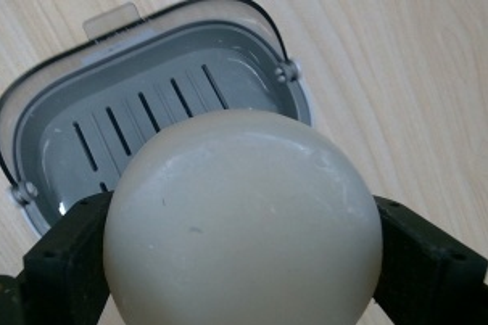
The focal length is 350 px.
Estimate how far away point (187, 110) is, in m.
0.19
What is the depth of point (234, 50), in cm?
18.7
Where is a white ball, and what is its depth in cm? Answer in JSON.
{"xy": [244, 237], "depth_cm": 7.4}
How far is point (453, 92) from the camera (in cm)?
21.7
